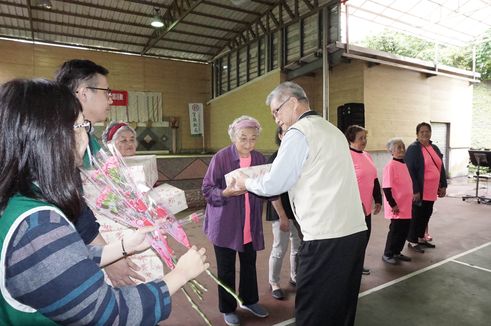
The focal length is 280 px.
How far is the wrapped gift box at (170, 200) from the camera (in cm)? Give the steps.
Opposite edges: (164, 183), (183, 210)
Actual size: about 14.9 cm
Size in pixels = sqrt((183 - 164)^2 + (210 - 183)^2) = 33 px
Distance from the camera = focal length * actual size / size in pixels = 280 * 14.9 / 33 = 126.4 cm
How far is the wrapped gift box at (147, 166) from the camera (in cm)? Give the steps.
Opposite edges: (124, 159), (156, 159)
Actual size: about 16.2 cm
Size in pixels = 156 - 124 = 32 px
Distance from the camera = focal length * actual size / size in pixels = 280 * 16.2 / 32 = 141.8 cm
